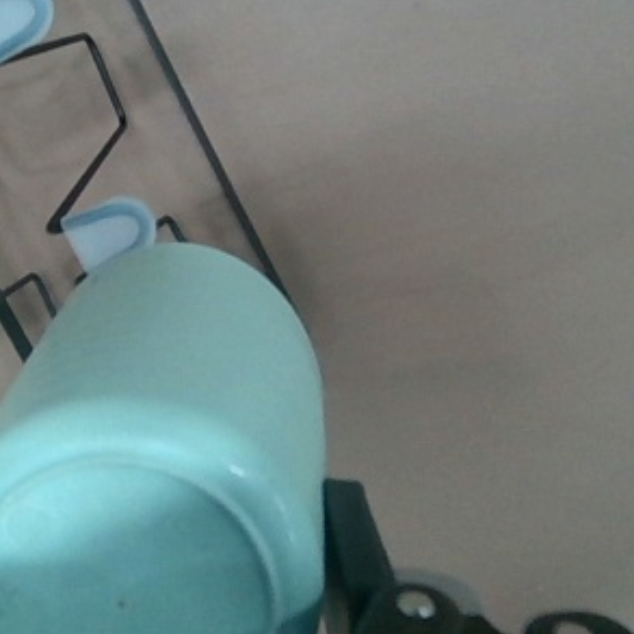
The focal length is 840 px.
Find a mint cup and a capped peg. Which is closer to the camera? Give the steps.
Mint cup: pixel (135, 537), depth ≈ 11.8 cm
Capped peg: pixel (109, 234), depth ≈ 23.9 cm
Compare the depths: 11.8 < 23.9
Answer: mint cup
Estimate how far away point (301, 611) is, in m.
0.120
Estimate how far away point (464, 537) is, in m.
0.413
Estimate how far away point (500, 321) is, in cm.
38.3
